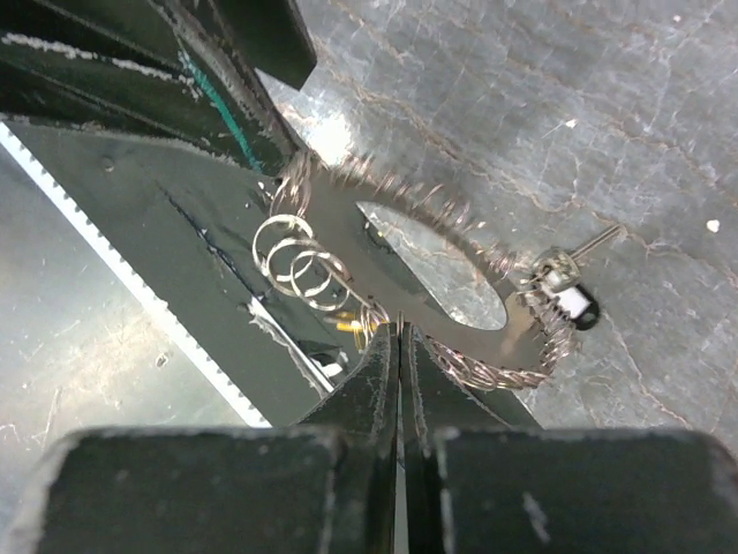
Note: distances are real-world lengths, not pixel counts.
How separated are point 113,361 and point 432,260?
0.769ft

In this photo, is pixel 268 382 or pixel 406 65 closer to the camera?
pixel 406 65

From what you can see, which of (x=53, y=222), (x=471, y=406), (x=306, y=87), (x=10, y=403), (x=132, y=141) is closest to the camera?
(x=471, y=406)

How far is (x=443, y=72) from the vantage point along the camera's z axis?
27.9 centimetres

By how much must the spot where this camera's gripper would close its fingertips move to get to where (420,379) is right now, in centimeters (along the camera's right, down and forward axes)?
(0.1, 0.3, -5.0)

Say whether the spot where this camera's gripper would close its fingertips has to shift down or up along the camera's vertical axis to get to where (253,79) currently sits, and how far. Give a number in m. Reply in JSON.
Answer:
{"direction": "up", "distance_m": 0.064}

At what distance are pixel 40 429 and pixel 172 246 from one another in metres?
0.182

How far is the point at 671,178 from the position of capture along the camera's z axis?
0.862 feet

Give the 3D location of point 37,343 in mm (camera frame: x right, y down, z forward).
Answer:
(-234, 47, 369)

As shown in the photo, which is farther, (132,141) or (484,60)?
(132,141)

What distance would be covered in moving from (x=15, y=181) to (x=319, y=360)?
0.237 meters

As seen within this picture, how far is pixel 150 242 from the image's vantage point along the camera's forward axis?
0.335 m

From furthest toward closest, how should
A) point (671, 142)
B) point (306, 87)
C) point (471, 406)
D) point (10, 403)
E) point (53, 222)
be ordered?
point (10, 403) → point (53, 222) → point (306, 87) → point (671, 142) → point (471, 406)

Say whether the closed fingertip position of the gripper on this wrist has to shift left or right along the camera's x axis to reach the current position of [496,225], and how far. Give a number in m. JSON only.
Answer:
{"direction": "right", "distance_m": 0.066}

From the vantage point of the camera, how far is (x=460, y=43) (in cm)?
27.4

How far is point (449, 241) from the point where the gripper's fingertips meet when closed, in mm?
157

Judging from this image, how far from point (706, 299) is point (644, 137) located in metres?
0.100

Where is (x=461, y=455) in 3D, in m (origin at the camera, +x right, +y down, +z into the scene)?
(0.006, 0.012, 0.033)

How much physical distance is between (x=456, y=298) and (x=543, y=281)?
0.175ft

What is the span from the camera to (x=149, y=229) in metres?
0.333

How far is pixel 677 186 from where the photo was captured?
0.862 feet

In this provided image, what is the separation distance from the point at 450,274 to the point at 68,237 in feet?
0.840

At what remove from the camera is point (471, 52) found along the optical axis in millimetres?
274

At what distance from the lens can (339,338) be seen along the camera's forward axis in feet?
1.058

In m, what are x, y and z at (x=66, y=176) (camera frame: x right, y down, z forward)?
(-0.196, -0.066, 0.338)

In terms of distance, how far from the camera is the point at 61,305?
35.9 centimetres

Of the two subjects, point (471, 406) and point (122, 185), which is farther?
point (122, 185)
